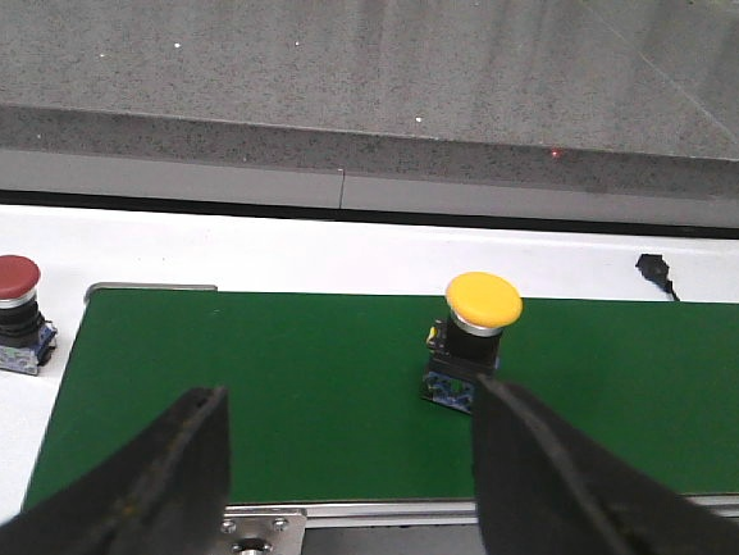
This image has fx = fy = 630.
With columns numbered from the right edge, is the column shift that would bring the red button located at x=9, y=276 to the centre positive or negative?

negative

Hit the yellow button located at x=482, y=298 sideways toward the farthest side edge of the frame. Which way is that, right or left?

left

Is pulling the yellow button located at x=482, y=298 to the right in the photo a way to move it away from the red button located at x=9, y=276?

yes

